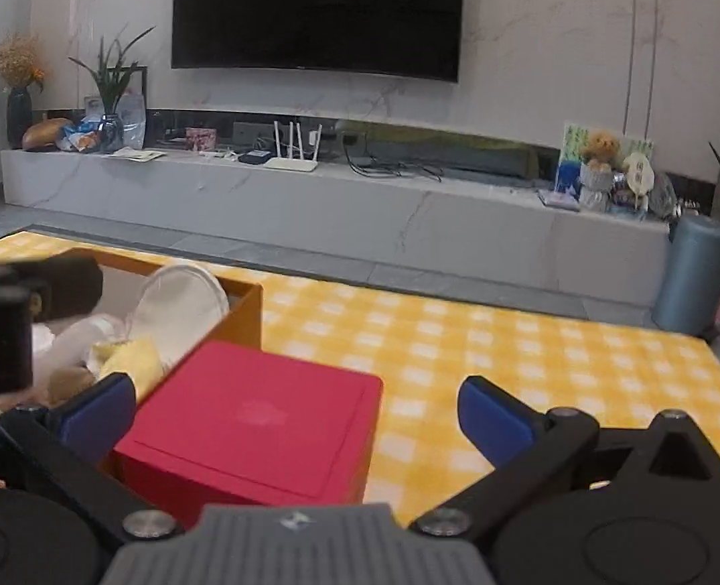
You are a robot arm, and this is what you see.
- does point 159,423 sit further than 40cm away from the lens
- No
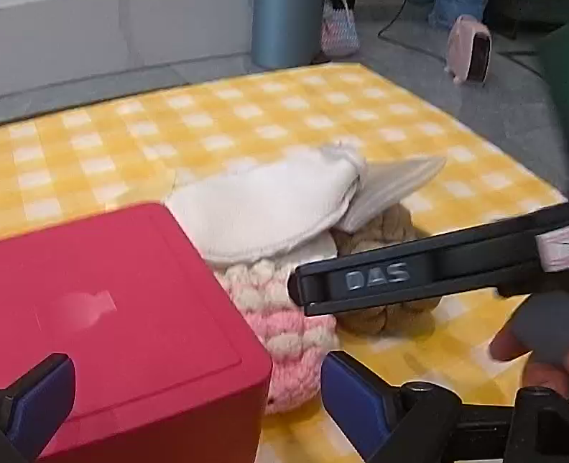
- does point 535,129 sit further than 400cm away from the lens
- No
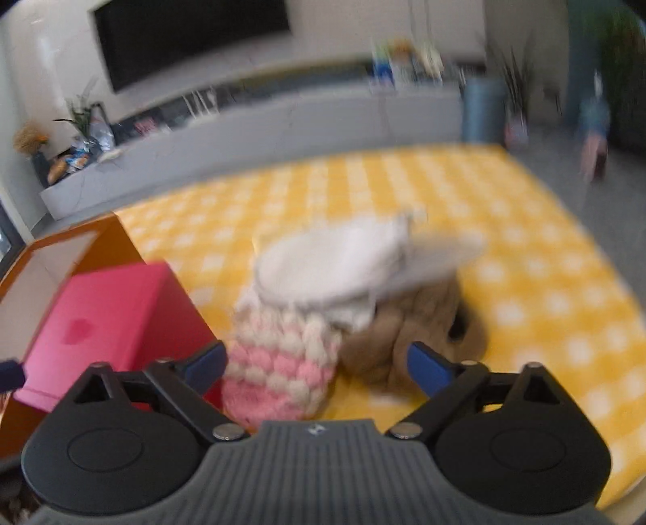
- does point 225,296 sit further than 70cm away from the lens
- No
